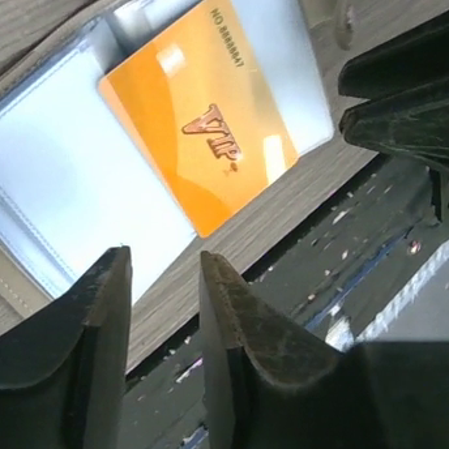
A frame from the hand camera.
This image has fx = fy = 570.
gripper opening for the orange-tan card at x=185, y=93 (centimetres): 5.3
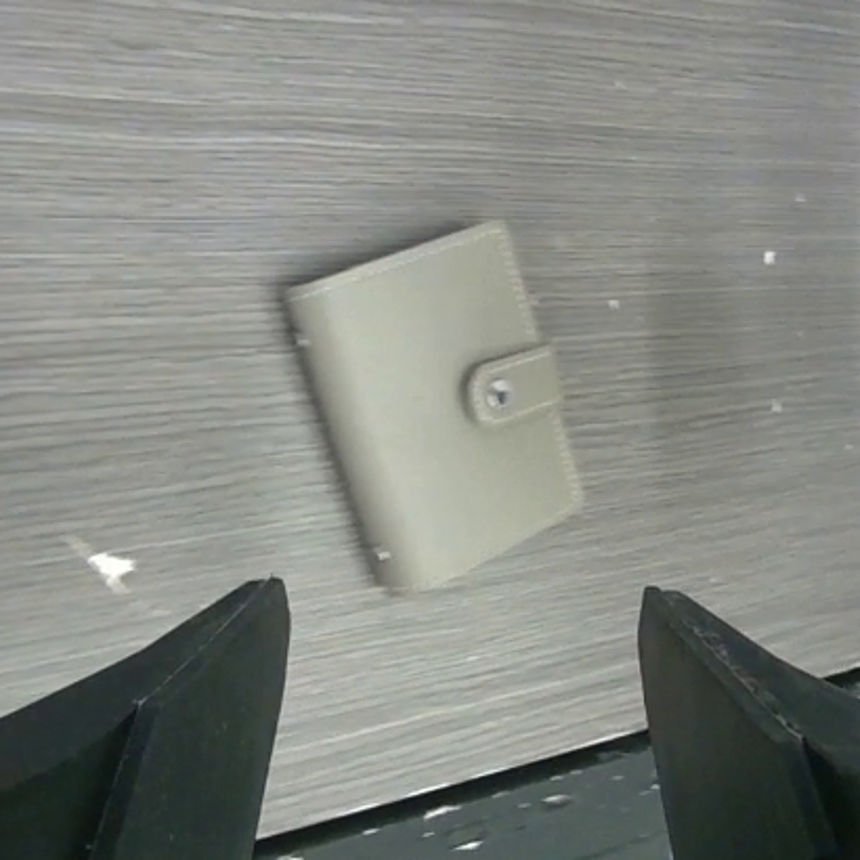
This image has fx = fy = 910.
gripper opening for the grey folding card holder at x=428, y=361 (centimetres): 7.9
